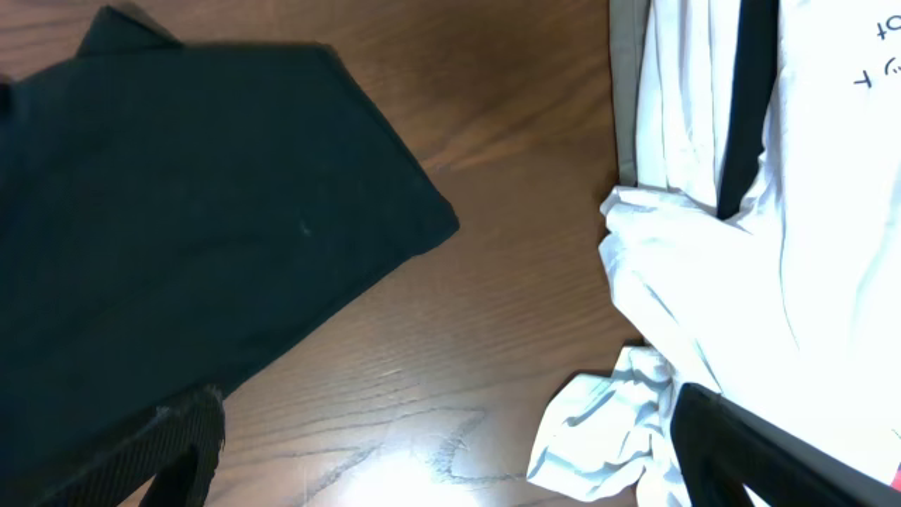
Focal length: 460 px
The cloth near [755, 293], left or right of the fingertips, and how much?

For the cloth near [755, 293]: 7.6 inches right.

Are my fingertips within 20 inches of the dark fabric near [220, 196]? Return a boolean.

True

How far to go forward till I'm level with the cloth near [755, 293]?

7.1 inches in the pointing direction.

